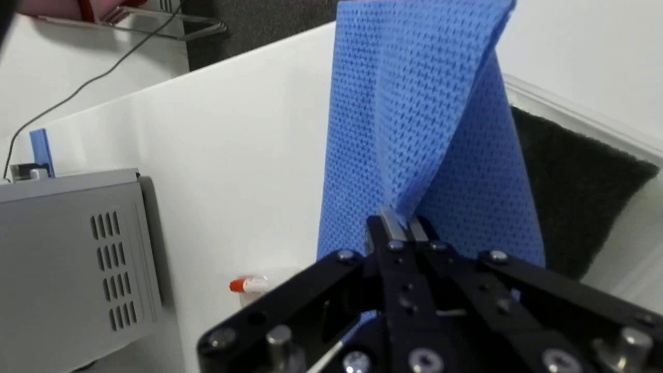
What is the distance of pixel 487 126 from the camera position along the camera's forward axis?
158 mm

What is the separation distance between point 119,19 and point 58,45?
0.291 m

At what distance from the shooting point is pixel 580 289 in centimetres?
10.9

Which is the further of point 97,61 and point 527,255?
point 97,61

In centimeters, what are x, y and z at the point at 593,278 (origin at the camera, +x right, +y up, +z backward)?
(15.8, -5.5, -22.8)

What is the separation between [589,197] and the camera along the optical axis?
0.192 m

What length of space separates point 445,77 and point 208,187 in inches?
16.36

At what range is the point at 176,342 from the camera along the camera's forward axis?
2.199 ft

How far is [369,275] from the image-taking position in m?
0.120

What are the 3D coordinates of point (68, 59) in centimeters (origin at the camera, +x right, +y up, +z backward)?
(-121.7, 59.0, -174.8)

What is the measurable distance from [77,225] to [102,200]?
47mm

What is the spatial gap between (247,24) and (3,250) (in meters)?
1.462

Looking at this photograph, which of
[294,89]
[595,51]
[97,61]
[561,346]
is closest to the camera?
[561,346]

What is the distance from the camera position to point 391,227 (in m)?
0.148

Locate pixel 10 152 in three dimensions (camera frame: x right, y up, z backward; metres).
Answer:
(-1.278, 0.139, -1.505)

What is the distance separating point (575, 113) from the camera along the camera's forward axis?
220mm

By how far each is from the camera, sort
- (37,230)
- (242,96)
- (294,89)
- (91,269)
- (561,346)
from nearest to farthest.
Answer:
(561,346) → (294,89) → (242,96) → (37,230) → (91,269)

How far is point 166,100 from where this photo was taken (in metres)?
0.540

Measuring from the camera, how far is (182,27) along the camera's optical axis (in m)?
2.026

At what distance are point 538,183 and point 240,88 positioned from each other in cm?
32.6

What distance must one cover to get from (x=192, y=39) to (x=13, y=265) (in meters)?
1.788

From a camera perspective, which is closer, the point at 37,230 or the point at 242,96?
the point at 242,96

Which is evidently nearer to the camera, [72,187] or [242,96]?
[242,96]
